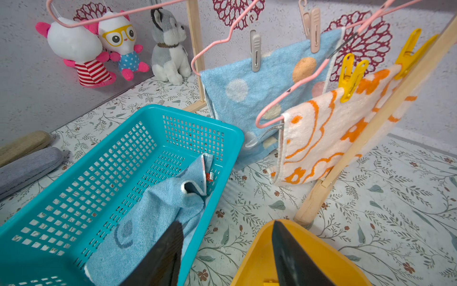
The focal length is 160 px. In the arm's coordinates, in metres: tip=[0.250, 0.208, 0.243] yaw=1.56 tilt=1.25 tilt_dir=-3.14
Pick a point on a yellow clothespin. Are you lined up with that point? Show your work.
Yellow clothespin: at (350, 79)
Spot straight below the gripper: (233, 276)
Offset right in the picture ≈ 0.148 m
Offset up in the picture ≈ 0.156 m
Picture right, in the arm's axes = (cos(yaw), sin(yaw)) = (cos(1.56), sin(1.56)) = (0.011, 1.000)
Picture up, in the arm's axes = (-sin(yaw), cos(yaw)) = (-1.000, 0.011)
Move = offset right × picture right + offset up × picture up = 0.148 × (0.011, 1.000) + 0.156 × (-1.000, 0.011) = (-0.154, 0.150) m
Goal = tip + move = (0.250, 0.208) + (-0.154, 0.150) = (0.096, 0.358) m
Length of the move = √((-0.154)² + 0.150²) = 0.215 m
Lined up (within 0.02 m)? 0.215 ≥ 0.02, so no
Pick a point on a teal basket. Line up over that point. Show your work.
Teal basket: at (51, 236)
Spot straight below the gripper: (233, 276)
Offset right in the picture ≈ -0.292 m
Offset up in the picture ≈ 0.046 m
Picture right, in the arm's axes = (cos(yaw), sin(yaw)) = (cos(1.56), sin(1.56)) = (0.011, 1.000)
Picture up, in the arm's axes = (-sin(yaw), cos(yaw)) = (-1.000, 0.011)
Move = offset right × picture right + offset up × picture up = -0.292 × (0.011, 1.000) + 0.046 × (-1.000, 0.011) = (-0.049, -0.291) m
Goal = tip + move = (0.250, 0.208) + (-0.049, -0.291) = (0.201, -0.083) m
Length of the move = √((-0.049)² + (-0.291)²) = 0.295 m
Lined up to begin with (within 0.02 m)? 0.295 ≥ 0.02, so no
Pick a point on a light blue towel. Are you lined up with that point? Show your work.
Light blue towel: at (240, 90)
Spot straight below the gripper: (233, 276)
Offset right in the picture ≈ 0.020 m
Offset up in the picture ≈ 0.243 m
Picture right, in the arm's axes = (cos(yaw), sin(yaw)) = (cos(1.56), sin(1.56)) = (0.011, 1.000)
Picture up, in the arm's axes = (-sin(yaw), cos(yaw)) = (-1.000, 0.011)
Move = offset right × picture right + offset up × picture up = 0.020 × (0.011, 1.000) + 0.243 × (-1.000, 0.011) = (-0.243, 0.023) m
Goal = tip + move = (0.250, 0.208) + (-0.243, 0.023) = (0.007, 0.231) m
Length of the move = √((-0.243)² + 0.023²) = 0.244 m
Lined up (within 0.02 m)? 0.244 ≥ 0.02, so no
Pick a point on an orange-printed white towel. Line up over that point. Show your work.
Orange-printed white towel: at (324, 124)
Spot straight below the gripper: (233, 276)
Offset right in the picture ≈ 0.139 m
Offset up in the picture ≈ 0.152 m
Picture right, in the arm's axes = (cos(yaw), sin(yaw)) = (cos(1.56), sin(1.56)) = (0.011, 1.000)
Picture up, in the arm's axes = (-sin(yaw), cos(yaw)) = (-1.000, 0.011)
Move = offset right × picture right + offset up × picture up = 0.139 × (0.011, 1.000) + 0.152 × (-1.000, 0.011) = (-0.150, 0.141) m
Goal = tip + move = (0.250, 0.208) + (-0.150, 0.141) = (0.100, 0.349) m
Length of the move = √((-0.150)² + 0.141²) = 0.206 m
Lined up to begin with (within 0.02 m)? 0.206 ≥ 0.02, so no
